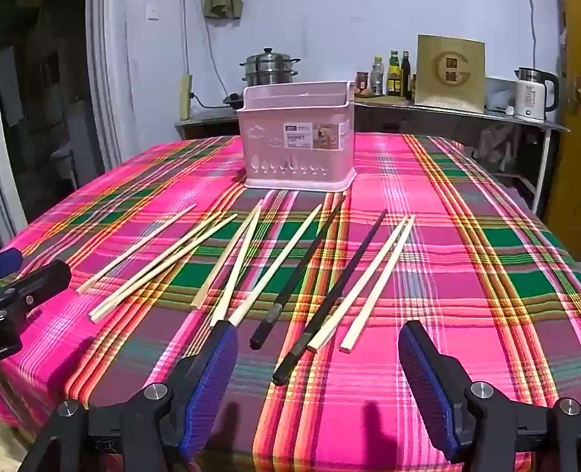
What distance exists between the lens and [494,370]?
0.479 feet

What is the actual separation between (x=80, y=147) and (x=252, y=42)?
1236 mm

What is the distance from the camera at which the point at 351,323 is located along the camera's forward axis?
0.198 m

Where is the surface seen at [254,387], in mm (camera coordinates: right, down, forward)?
(-21, 83, 162)

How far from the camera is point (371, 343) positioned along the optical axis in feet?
0.596

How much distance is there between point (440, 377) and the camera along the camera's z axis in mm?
76

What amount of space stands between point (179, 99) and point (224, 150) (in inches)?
39.24

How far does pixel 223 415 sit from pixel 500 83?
5.336ft

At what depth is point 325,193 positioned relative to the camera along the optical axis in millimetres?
396

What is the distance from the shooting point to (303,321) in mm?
206

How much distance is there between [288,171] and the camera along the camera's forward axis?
41.0cm

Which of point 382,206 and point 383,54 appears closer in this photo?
point 382,206

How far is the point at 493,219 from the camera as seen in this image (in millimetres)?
302

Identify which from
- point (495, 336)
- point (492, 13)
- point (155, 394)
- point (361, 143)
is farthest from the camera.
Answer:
point (492, 13)

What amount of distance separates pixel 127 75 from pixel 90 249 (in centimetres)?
114.3

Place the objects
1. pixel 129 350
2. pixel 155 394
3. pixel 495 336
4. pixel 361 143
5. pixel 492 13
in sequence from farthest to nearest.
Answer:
pixel 492 13 → pixel 361 143 → pixel 129 350 → pixel 495 336 → pixel 155 394

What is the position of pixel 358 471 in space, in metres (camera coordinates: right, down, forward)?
(0.029, 0.108, 0.116)

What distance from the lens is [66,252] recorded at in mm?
321

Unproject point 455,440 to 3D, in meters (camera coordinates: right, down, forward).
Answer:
(0.037, 0.047, 0.056)

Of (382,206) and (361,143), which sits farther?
(361,143)

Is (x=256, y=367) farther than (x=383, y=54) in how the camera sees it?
No

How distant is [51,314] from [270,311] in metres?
0.203

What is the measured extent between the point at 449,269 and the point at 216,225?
23.0 centimetres
